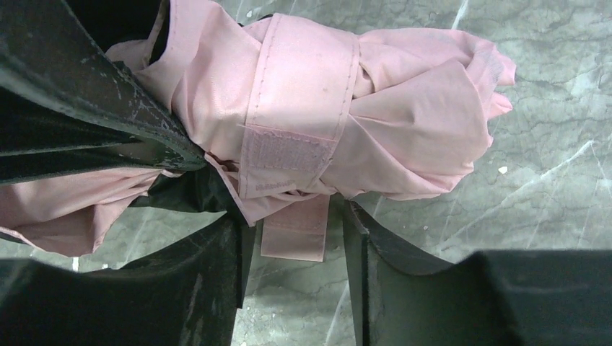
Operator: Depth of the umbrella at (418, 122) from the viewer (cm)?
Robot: Depth: 9.4 cm.
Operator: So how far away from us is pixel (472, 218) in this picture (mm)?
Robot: Pixel (472, 218) sits about 152 mm away.
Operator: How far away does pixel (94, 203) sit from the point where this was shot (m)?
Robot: Pixel (94, 203) sits about 0.117 m away.
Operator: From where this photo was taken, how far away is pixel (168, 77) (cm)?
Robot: Depth: 7.9 cm.
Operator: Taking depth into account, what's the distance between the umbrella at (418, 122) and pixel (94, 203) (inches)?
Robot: My estimate is 4.7 in.
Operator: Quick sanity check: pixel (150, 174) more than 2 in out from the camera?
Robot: Yes.
